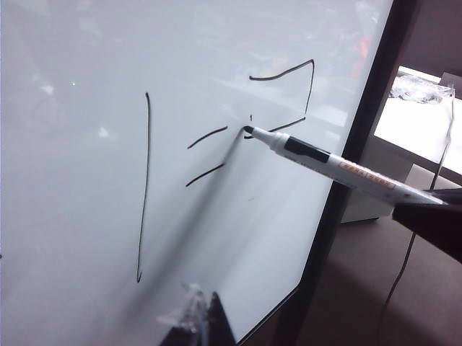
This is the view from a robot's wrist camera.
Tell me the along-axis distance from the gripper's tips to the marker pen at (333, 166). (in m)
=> 0.118
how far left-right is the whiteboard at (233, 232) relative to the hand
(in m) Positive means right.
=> 0.005
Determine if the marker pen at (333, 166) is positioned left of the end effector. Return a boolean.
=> false
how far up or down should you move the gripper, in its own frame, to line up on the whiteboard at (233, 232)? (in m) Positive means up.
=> -0.102
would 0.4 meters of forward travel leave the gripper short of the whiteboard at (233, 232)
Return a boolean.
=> false
